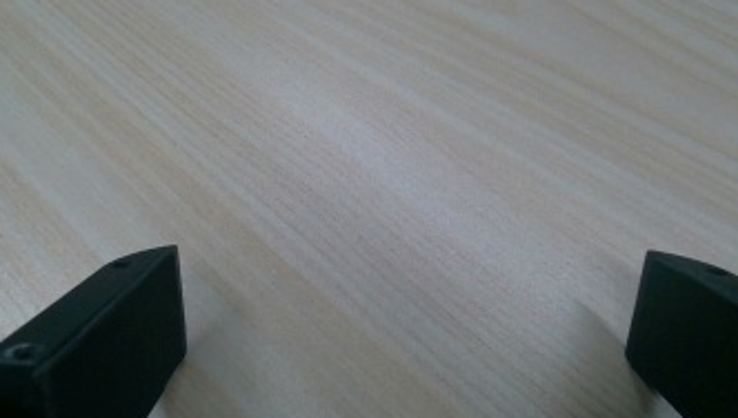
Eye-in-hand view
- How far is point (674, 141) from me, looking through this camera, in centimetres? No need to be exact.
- It's roughly 13 cm from the lens.
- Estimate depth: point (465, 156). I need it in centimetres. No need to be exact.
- Somewhere near 12 cm.
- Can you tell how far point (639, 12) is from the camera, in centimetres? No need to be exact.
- That's 15 cm.
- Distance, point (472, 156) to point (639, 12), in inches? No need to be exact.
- 3 in
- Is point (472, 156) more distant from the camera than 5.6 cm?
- Yes
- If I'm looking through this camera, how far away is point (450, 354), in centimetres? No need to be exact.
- About 10 cm.
